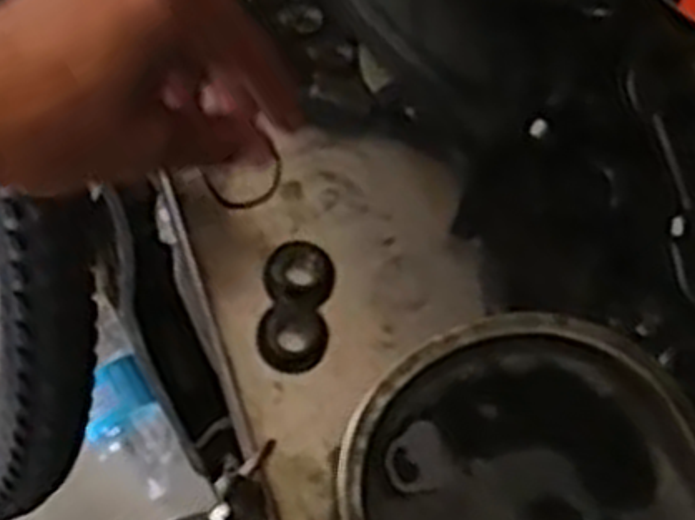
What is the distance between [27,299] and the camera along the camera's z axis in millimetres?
880

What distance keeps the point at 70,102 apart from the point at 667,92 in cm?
29.6

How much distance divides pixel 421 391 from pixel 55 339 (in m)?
0.41

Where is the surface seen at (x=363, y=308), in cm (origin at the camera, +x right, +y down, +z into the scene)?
(0.7, 2.1, 58.8)

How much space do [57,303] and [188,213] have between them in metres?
0.33

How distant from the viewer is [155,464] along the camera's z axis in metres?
1.37

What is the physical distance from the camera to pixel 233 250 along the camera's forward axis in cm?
58.9

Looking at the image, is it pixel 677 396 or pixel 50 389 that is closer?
pixel 677 396

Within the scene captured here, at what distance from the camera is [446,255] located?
0.60 metres

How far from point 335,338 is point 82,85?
19.9 centimetres

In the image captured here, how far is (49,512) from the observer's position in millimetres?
1362

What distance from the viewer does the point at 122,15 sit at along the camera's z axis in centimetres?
43.1

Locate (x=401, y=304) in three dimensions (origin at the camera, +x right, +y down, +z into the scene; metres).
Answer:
(0.023, 0.020, 0.589)

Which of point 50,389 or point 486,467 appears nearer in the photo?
point 486,467

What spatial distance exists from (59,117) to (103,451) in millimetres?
979

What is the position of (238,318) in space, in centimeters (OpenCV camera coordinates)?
(-4.8, 2.6, 57.8)

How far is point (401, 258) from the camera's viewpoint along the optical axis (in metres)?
0.60

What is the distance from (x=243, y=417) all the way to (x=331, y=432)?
38 mm

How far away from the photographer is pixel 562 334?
56.2 centimetres

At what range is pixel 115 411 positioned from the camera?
1.35m
